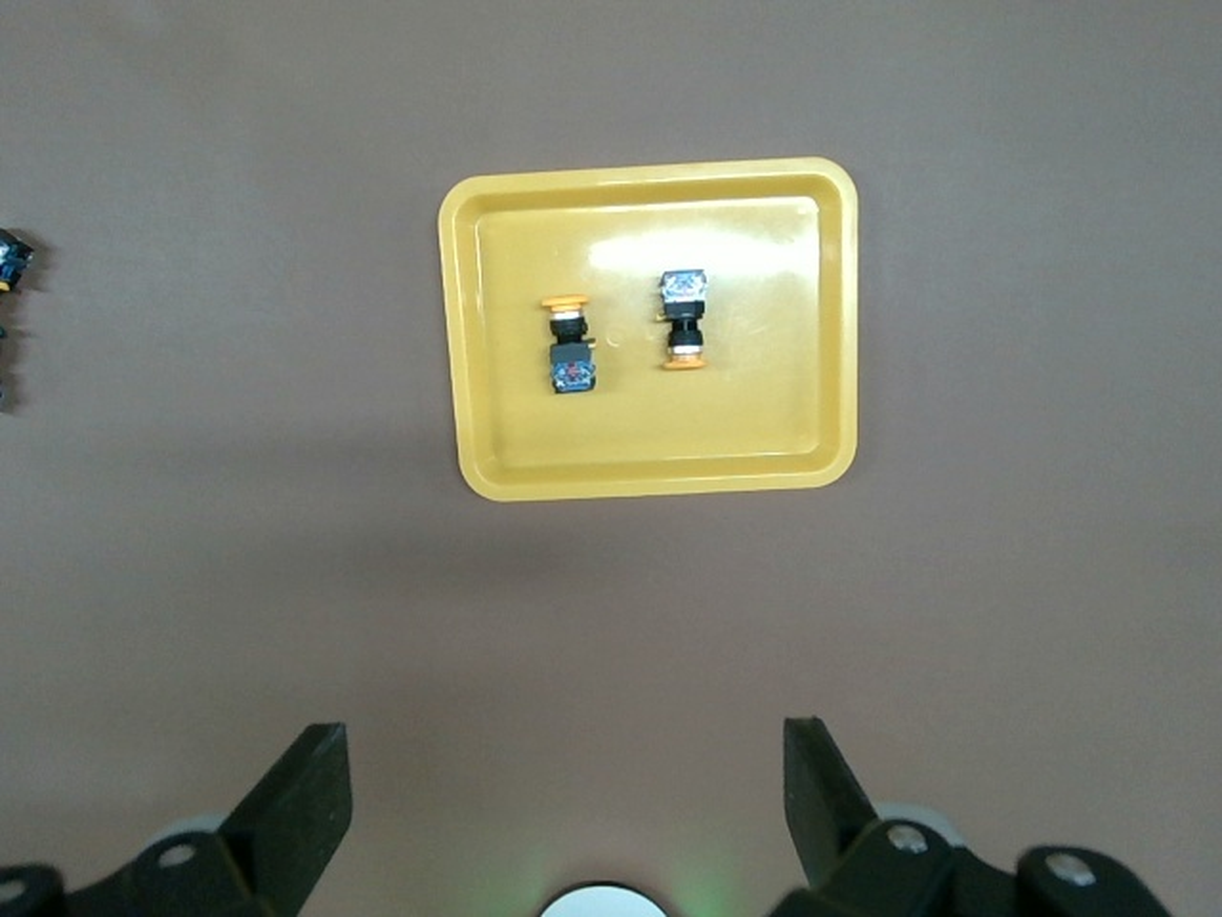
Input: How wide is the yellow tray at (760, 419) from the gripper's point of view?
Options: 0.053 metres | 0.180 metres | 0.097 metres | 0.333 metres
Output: 0.333 metres
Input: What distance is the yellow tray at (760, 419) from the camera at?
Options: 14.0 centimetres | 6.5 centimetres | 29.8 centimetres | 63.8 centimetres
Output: 63.8 centimetres
